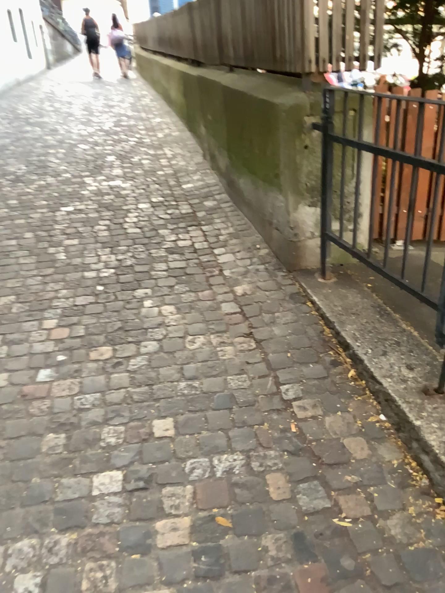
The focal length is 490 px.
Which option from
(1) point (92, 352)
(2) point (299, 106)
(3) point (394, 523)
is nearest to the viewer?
(3) point (394, 523)

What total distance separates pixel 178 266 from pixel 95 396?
1.19m

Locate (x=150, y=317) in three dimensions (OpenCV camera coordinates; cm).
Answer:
(-37, 11, 248)

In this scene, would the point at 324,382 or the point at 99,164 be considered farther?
the point at 99,164

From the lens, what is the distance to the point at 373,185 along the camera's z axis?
2.56 m

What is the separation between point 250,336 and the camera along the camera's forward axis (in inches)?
91.0

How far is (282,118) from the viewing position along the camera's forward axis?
2.50m

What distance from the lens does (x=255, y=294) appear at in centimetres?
264

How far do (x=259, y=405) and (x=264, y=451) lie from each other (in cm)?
23

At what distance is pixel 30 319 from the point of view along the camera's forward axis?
246 centimetres

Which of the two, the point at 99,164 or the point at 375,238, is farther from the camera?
the point at 99,164

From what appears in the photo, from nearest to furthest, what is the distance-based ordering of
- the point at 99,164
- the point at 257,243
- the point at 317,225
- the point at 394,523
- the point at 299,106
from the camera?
1. the point at 394,523
2. the point at 299,106
3. the point at 317,225
4. the point at 257,243
5. the point at 99,164

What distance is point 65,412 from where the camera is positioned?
6.17ft

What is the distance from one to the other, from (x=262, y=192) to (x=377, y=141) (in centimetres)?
80

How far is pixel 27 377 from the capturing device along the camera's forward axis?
2066 mm

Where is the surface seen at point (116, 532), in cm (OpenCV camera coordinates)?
(-32, 70, 144)

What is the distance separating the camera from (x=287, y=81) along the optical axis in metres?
2.76

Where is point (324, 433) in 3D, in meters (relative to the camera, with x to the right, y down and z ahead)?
(0.36, 0.50, 1.76)

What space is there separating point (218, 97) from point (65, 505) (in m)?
3.12

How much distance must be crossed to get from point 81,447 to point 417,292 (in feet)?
4.72

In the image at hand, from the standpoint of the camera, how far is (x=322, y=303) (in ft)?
8.07

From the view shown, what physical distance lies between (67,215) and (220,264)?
1.47 m

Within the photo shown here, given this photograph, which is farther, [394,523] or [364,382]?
[364,382]
